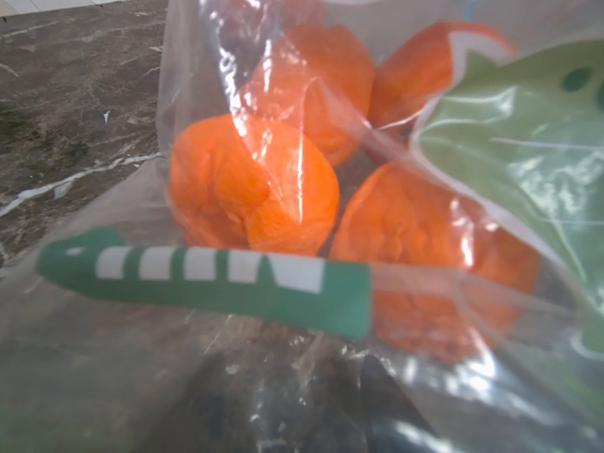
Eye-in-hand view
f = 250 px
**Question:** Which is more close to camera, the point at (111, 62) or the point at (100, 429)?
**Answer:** the point at (100, 429)

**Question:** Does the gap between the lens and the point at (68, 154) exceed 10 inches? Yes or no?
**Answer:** no

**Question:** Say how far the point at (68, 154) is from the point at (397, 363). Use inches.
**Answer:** They're about 8.6 inches apart.

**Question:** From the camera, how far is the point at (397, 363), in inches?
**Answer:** Looks like 3.2 inches.

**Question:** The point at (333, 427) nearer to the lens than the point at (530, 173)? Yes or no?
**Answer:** no

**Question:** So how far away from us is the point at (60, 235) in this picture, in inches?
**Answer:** 4.9 inches or so.

